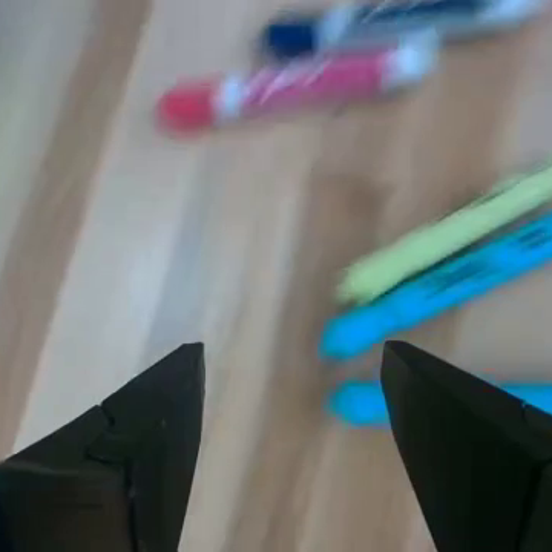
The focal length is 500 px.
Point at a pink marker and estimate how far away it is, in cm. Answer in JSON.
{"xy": [210, 101], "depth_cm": 21.6}
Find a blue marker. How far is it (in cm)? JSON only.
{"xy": [456, 282], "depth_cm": 20.5}
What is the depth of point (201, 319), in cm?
22.2
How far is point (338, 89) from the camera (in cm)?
21.8
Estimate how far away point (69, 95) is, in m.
0.23
